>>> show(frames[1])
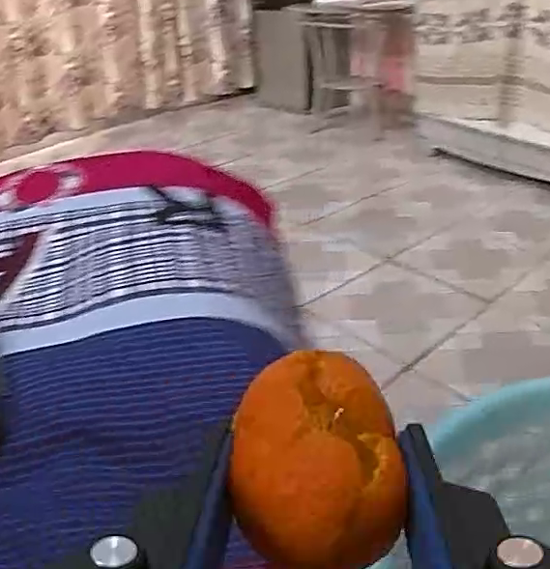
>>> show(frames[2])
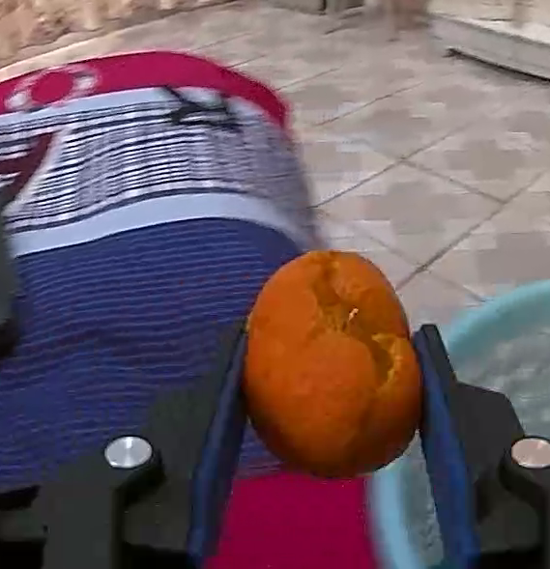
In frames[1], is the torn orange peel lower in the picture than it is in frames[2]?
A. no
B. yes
B

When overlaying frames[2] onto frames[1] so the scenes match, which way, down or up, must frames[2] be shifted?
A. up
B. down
B

